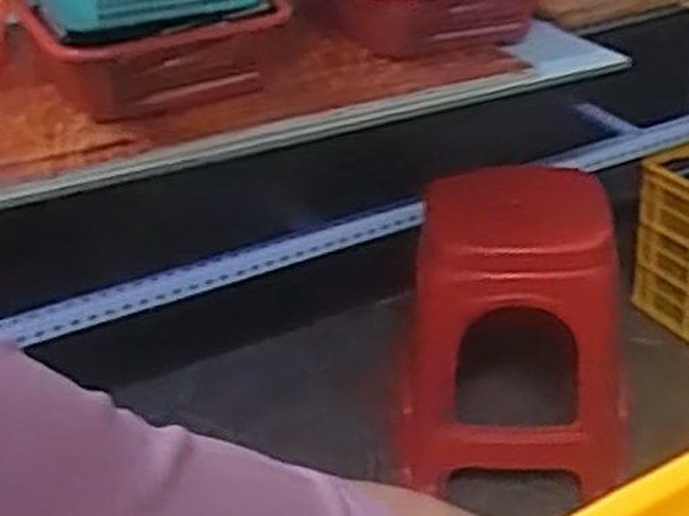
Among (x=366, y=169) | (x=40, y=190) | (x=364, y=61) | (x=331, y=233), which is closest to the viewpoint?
(x=40, y=190)

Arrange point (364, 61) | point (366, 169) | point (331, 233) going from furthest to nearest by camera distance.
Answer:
point (366, 169), point (331, 233), point (364, 61)

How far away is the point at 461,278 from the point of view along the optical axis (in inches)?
55.24

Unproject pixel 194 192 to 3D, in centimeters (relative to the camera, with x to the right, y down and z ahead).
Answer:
(-27.7, -12.0, 190.7)

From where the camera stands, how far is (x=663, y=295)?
188.3 cm

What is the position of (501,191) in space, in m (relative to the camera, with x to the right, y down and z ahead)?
(0.235, -0.100, 1.548)

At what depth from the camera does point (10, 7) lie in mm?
1298

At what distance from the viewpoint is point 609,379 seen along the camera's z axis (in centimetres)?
150.7

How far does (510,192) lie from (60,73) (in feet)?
2.22

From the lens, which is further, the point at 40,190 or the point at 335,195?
the point at 335,195

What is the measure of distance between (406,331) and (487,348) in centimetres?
32.4

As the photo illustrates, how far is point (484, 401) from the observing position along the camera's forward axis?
169.2 centimetres

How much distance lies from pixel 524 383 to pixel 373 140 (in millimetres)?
543

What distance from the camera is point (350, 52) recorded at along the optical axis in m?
1.37

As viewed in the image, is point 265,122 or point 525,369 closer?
point 265,122

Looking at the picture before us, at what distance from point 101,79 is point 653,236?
1.08m

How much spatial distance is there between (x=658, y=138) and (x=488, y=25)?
0.58 m

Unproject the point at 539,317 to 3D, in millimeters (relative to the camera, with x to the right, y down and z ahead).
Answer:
(306, 94, 1626)

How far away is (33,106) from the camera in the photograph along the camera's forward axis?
4.089 ft

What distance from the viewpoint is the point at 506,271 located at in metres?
1.39

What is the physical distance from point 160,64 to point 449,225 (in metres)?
0.50

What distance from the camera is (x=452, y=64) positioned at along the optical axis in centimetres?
137.1

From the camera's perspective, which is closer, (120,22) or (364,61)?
(120,22)
